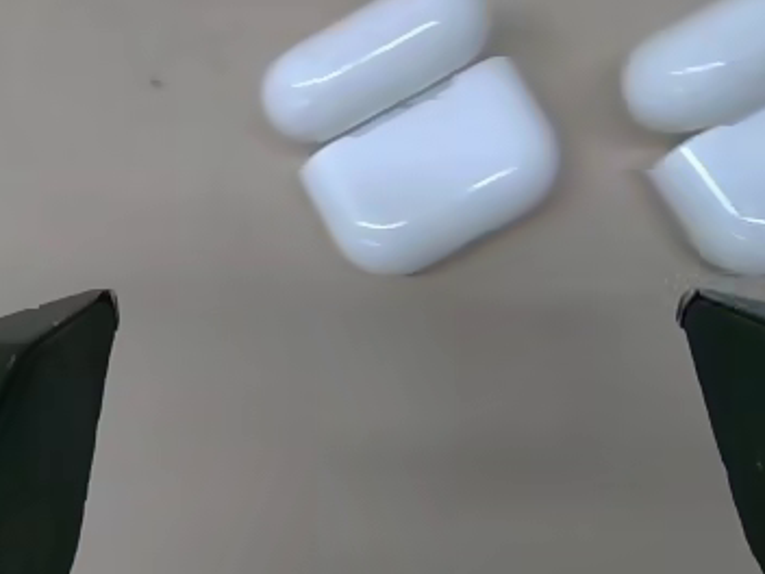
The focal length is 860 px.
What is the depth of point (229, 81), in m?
0.195
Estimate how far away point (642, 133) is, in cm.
17.3
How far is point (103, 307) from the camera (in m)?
0.097
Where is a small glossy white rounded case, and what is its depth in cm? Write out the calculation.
Pixel: (420, 181)
Opposite edges: (329, 231), (543, 116)
Span in pixels = √((543 − 329)² + (231 − 116)²) = 243 px
Real span ≈ 4.8 cm
Distance from the camera = focal length × real span ÷ span in pixels = 860 × 4.8 ÷ 243 = 17.0 cm
